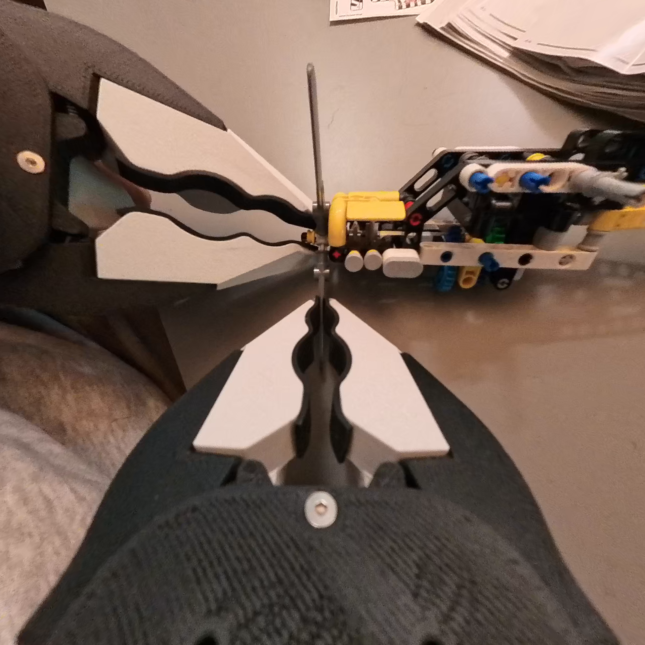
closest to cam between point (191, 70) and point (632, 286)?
Point (632, 286) is closest.
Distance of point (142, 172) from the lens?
It's 9.6 centimetres away.
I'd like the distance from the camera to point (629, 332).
Roughly 13.8 centimetres.
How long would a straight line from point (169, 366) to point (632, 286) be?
Somewhere around 26.3 centimetres.
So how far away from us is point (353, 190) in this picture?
The depth is 17.0 centimetres.
